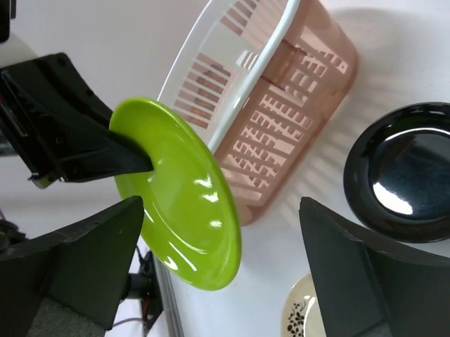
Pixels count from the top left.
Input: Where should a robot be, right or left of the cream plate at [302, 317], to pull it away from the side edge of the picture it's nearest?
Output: Left.
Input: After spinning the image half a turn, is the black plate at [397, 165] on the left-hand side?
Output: Yes.
